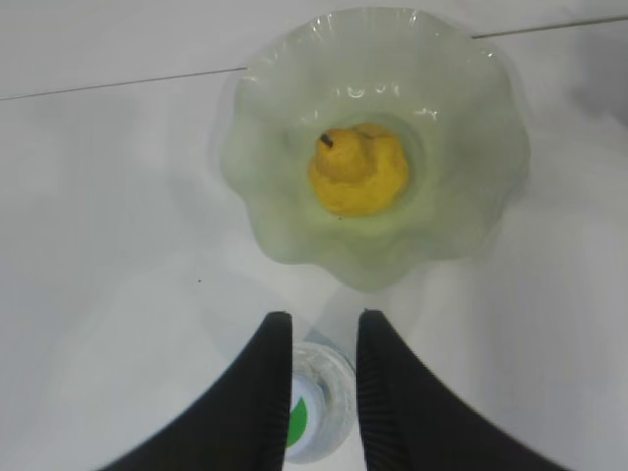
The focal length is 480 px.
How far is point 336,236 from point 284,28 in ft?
0.674

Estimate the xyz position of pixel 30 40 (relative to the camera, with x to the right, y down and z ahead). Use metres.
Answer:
(-0.278, -0.176, 0.477)

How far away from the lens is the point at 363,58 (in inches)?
15.61

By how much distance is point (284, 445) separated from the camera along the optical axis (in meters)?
0.105

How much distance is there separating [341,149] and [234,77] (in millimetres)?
177

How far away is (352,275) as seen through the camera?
1.088 ft

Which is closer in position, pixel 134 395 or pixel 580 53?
pixel 134 395

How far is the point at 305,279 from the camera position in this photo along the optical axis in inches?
14.96

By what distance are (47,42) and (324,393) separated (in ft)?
1.468

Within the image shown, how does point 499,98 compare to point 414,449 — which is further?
point 499,98

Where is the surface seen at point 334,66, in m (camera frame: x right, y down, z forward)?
(0.016, -0.126, 0.397)

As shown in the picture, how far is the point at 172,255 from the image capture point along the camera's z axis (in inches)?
15.68

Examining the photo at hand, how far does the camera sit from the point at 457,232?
352mm

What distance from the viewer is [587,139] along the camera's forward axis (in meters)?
0.384

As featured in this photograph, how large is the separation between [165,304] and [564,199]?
1.057 ft

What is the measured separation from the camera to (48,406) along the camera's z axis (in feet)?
1.234

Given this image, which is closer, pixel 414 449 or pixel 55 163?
pixel 414 449
